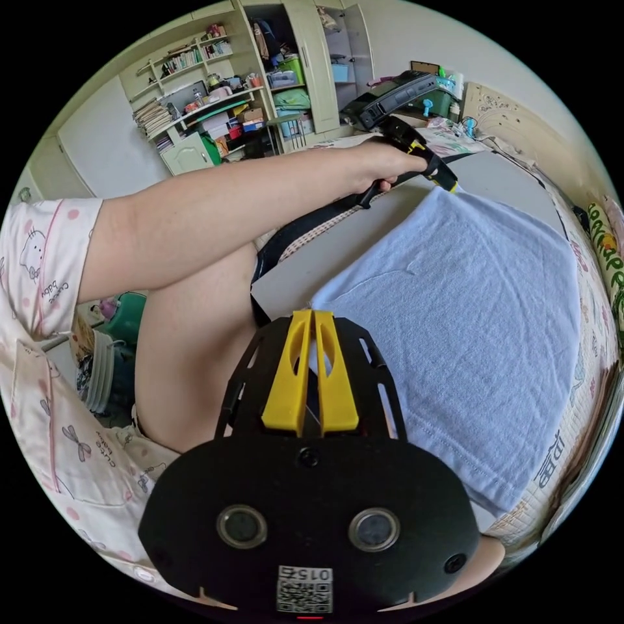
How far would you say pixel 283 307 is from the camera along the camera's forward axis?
0.21m

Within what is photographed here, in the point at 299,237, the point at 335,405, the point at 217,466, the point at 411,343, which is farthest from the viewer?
the point at 299,237

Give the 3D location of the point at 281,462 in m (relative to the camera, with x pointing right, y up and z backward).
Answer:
(-0.009, -0.042, -0.043)

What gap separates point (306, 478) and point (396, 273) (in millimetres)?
213

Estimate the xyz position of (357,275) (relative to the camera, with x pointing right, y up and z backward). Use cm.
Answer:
(5.2, 4.9, -20.7)

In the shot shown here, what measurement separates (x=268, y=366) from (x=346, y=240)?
216 mm

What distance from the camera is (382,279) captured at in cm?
20.2

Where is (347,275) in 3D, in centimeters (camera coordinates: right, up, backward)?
(4.0, 4.8, -20.7)

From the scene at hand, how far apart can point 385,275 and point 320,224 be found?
12.9 cm

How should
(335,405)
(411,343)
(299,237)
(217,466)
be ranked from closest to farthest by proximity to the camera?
1. (217,466)
2. (335,405)
3. (411,343)
4. (299,237)

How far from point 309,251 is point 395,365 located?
0.18 meters

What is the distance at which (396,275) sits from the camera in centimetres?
20.0

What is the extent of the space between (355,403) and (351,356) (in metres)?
0.03

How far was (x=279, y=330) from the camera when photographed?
103mm

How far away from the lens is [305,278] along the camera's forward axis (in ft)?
0.73

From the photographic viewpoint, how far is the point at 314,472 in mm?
41

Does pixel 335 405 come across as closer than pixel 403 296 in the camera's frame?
Yes

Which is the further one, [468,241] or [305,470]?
[468,241]

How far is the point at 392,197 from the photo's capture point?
26.8 centimetres

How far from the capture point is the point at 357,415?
0.06m

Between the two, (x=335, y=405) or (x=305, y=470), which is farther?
(x=335, y=405)

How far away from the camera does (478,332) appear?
15.3 centimetres

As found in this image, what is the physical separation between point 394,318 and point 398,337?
21 mm
